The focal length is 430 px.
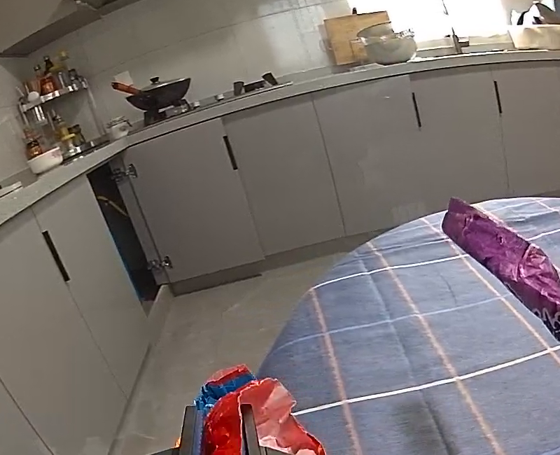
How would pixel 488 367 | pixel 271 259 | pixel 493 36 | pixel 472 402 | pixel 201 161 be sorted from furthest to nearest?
pixel 493 36
pixel 271 259
pixel 201 161
pixel 488 367
pixel 472 402

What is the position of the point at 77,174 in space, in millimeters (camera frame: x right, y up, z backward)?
(-622, 186, -1247)

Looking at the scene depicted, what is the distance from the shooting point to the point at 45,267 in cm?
96.9

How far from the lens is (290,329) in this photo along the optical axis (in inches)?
16.11

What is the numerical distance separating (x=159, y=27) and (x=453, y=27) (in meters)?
1.61

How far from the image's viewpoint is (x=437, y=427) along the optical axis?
9.99 inches

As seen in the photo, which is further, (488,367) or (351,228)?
(351,228)

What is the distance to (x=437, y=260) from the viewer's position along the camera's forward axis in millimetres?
472

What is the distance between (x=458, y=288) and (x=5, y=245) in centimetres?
88.5

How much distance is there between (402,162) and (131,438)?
1538 mm

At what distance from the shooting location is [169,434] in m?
1.13

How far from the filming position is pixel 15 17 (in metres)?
1.72

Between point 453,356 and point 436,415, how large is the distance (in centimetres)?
7.0

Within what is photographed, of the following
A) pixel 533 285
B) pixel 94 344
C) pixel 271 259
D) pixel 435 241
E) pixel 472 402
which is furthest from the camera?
pixel 271 259

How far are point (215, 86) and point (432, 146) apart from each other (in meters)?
1.15

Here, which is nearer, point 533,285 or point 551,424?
point 533,285

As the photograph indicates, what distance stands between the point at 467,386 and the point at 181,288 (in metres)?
1.82

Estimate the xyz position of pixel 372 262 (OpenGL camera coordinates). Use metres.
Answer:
(0.107, -0.038, -0.493)

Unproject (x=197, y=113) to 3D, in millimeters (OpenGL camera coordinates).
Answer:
(-329, 482, -1744)

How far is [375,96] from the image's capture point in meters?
1.76

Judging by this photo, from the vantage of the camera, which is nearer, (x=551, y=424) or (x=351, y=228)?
(x=551, y=424)

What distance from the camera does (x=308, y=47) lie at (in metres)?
2.21

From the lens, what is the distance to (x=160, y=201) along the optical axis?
1851mm
